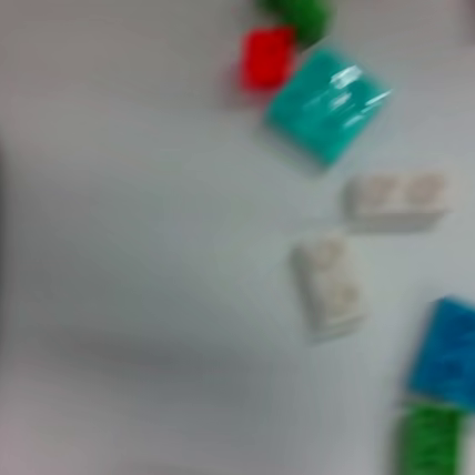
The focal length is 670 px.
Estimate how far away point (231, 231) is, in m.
0.243
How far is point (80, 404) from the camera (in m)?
0.230
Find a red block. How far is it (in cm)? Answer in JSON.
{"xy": [266, 66], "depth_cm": 24.2}
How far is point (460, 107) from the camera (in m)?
0.251
